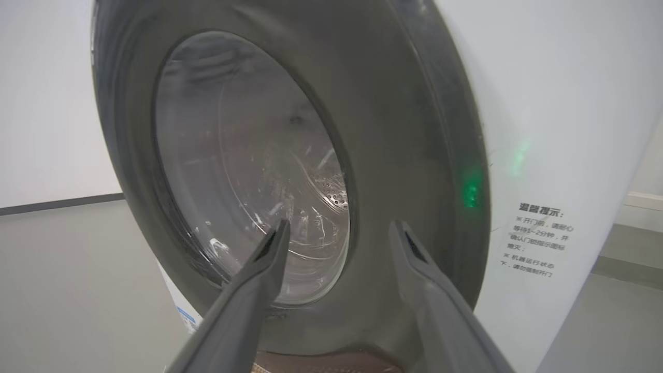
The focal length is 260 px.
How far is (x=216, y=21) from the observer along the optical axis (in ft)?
0.618

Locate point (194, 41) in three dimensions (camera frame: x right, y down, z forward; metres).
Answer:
(-0.120, -0.146, 0.220)

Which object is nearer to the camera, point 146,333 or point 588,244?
point 588,244

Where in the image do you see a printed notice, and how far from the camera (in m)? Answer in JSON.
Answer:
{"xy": [538, 239], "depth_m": 0.149}

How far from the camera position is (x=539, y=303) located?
0.538 feet

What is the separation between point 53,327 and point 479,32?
3.890 ft

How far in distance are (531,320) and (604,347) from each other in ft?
2.195

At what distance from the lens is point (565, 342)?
57.0cm

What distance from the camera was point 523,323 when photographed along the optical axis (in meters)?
0.175

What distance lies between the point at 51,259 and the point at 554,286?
61.93 inches

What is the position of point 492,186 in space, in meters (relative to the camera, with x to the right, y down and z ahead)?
(0.097, -0.013, 0.151)

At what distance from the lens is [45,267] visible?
3.233ft

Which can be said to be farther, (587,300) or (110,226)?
(110,226)

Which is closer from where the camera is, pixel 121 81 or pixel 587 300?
pixel 121 81

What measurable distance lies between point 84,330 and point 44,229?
678 mm

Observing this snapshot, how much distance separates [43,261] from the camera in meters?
1.010

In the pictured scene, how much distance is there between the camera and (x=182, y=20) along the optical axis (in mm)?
206

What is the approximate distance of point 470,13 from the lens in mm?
125
